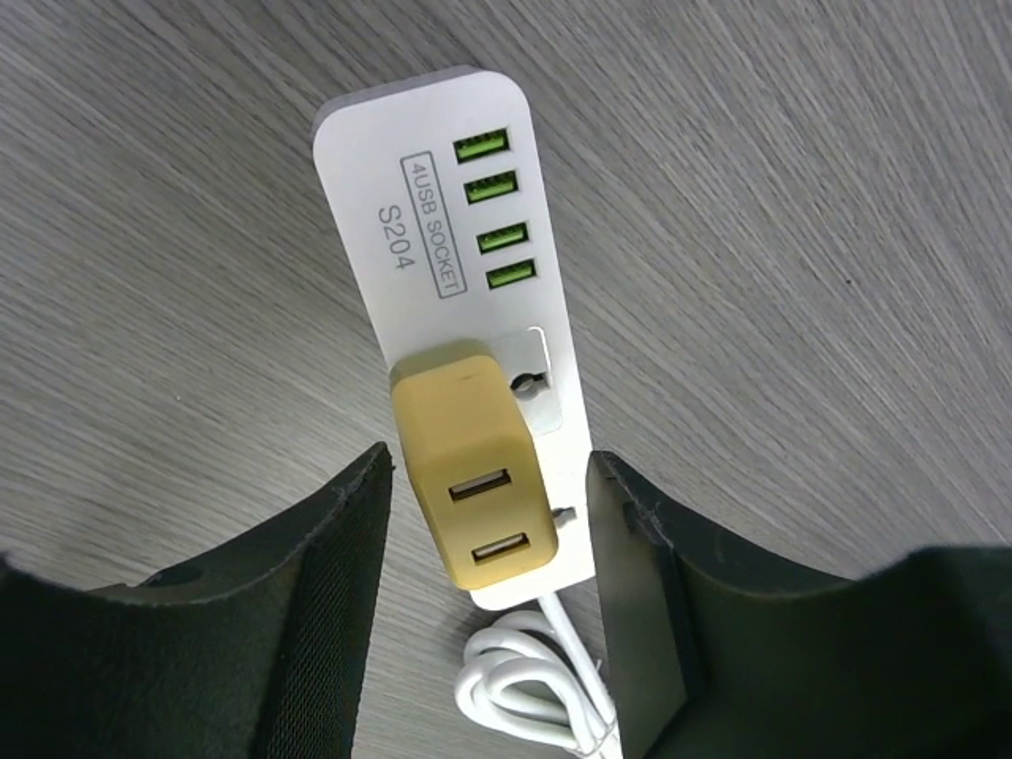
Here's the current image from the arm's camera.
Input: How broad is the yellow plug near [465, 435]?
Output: about 2.5cm
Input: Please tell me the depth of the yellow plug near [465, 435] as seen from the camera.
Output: about 12.2cm
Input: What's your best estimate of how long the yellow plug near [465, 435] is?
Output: about 5.7cm
